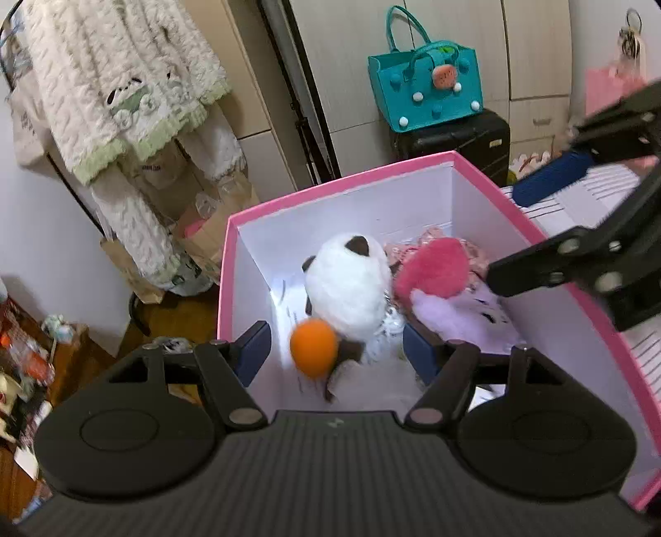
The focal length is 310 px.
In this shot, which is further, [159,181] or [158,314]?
[158,314]

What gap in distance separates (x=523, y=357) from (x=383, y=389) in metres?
0.115

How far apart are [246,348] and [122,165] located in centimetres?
68.6

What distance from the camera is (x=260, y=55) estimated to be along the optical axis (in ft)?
2.943

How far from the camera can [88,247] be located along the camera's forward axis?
0.963m

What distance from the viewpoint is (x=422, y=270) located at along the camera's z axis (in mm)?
222

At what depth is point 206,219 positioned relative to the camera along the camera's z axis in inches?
36.58

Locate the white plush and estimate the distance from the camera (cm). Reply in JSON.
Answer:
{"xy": [347, 286], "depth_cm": 22.8}

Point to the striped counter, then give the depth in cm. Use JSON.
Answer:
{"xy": [578, 197], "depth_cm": 31.4}

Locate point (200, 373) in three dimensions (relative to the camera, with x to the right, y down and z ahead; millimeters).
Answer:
(-39, 35, 80)

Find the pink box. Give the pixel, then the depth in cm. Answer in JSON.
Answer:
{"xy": [231, 264], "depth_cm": 22.0}

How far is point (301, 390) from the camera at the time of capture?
0.772 feet

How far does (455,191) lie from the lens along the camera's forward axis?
0.258 meters

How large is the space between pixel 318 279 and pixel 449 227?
144 millimetres

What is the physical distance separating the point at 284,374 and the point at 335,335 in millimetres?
56

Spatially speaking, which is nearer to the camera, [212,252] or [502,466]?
[502,466]

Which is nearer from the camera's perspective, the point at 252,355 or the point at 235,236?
the point at 252,355

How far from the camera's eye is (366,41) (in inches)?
29.46

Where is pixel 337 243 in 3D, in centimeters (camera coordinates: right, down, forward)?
(0.4, -0.9, 23.8)

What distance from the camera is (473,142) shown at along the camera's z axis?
2.519 feet
